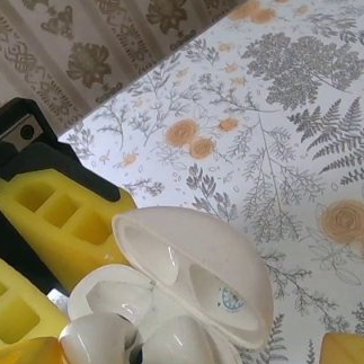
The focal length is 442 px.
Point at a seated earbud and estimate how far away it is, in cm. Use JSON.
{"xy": [182, 353], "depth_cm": 8.9}
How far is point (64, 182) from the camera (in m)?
0.136
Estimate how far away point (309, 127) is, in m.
0.429
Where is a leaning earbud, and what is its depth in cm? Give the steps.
Pixel: (97, 345)
Opposite edges: (59, 340), (124, 359)
Span in pixels = √((124 − 59)² + (359 − 340)²) = 68 px
Actual span ≈ 1.4 cm
Depth = focal length × actual span / span in pixels = 442 × 1.4 / 68 = 9.1 cm
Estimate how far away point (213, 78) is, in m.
0.536
